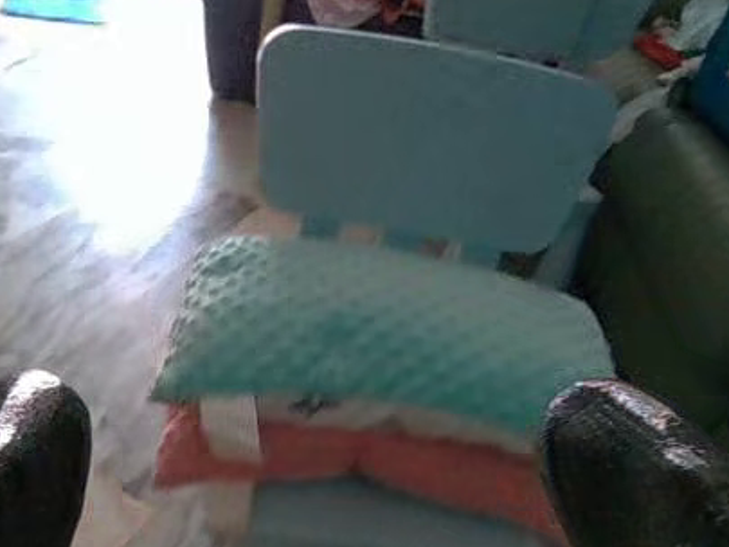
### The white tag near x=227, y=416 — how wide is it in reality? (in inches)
Maybe 1.9 in.

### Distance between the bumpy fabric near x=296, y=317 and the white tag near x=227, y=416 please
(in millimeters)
About 112 mm, straight-line.

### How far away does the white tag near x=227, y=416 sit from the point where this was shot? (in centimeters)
Somewhere near 66.1 cm.

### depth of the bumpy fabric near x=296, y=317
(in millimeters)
That's 683 mm.

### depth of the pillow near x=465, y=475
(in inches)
Close to 28.5 in.

